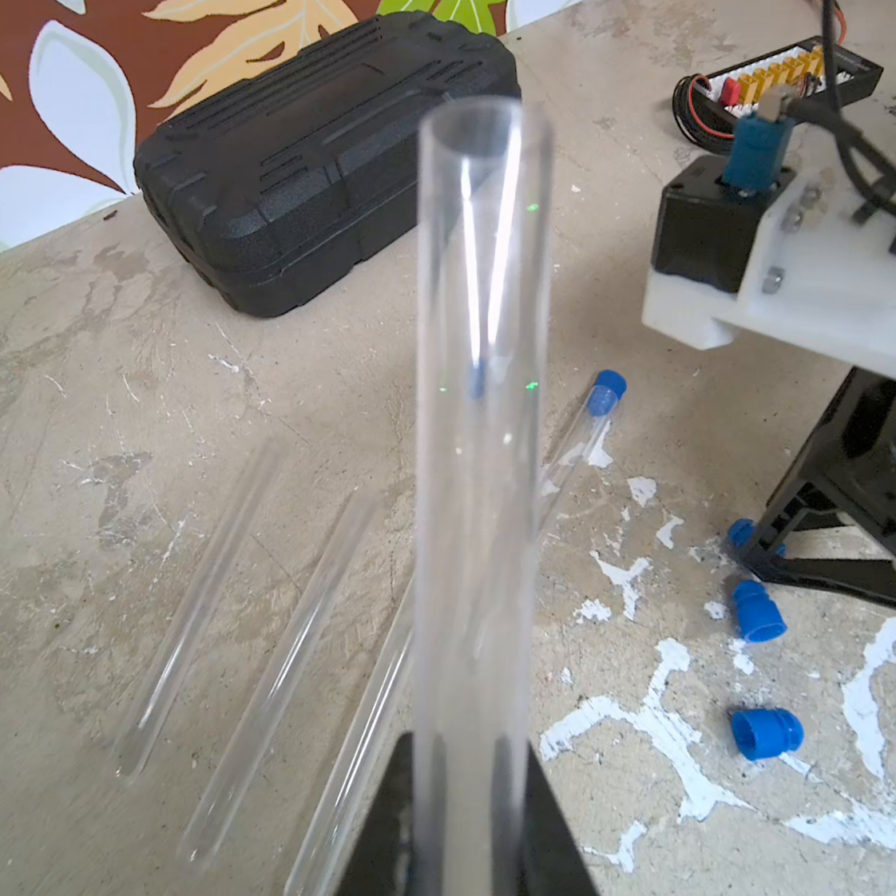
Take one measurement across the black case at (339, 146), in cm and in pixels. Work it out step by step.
Actual span ≈ 13.8 cm
Edges: (283, 64), (400, 235)
Span in pixels = √((400 − 283)² + (235 − 64)²) = 207 px
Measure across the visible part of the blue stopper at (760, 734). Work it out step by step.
Actual span ≈ 2.4 cm
Edges: (734, 738), (802, 728)
Span in pixels = √((802 − 734)² + (738 − 728)²) = 69 px
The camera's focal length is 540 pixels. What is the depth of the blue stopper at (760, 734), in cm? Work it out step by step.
Depth = focal length × actual span / span in pixels = 540 × 2.4 / 69 = 18.8 cm
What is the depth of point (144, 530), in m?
0.272
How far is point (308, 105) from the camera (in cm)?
34.1
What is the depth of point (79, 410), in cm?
31.7
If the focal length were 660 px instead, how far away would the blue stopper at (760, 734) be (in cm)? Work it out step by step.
Depth = focal length × actual span / span in pixels = 660 × 2.4 / 69 = 23.0 cm
